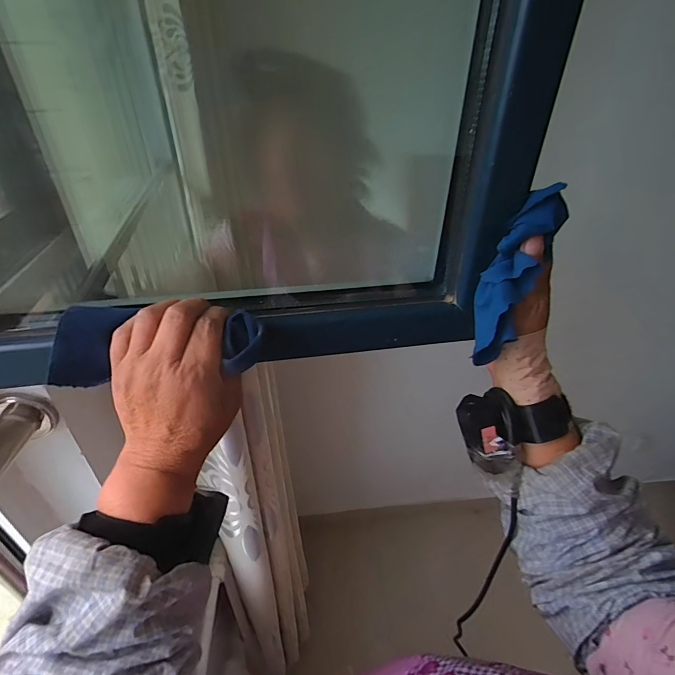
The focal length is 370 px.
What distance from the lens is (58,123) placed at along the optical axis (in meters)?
1.403

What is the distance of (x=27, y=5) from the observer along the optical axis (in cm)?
123.4

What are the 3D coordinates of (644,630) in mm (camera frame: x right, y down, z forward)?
(215, 205, 260)

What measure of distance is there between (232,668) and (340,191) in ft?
3.957

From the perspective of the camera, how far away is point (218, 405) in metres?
0.279

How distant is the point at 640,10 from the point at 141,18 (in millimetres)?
1825

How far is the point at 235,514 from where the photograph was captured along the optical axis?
67.4 centimetres

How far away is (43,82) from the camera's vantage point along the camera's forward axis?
4.387 ft

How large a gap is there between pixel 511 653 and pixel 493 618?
8.7 cm

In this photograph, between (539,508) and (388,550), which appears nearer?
(539,508)

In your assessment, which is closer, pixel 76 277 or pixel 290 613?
pixel 76 277

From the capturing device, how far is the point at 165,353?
0.850 feet

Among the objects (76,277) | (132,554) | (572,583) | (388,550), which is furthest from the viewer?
(388,550)

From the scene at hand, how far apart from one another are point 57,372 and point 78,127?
166.0 centimetres

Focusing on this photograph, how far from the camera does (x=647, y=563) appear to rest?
292 millimetres

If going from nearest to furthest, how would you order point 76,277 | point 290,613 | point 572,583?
point 572,583 < point 76,277 < point 290,613

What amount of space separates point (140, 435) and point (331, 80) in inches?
27.38

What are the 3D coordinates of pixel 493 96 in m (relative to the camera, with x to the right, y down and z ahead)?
(0.110, -0.170, 0.262)

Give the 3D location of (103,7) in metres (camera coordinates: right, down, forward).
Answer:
(-0.865, -1.222, 1.376)

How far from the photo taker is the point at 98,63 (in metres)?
1.431

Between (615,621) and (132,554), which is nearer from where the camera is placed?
(132,554)

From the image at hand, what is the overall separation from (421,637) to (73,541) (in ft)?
4.744

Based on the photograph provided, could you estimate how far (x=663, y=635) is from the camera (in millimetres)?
248
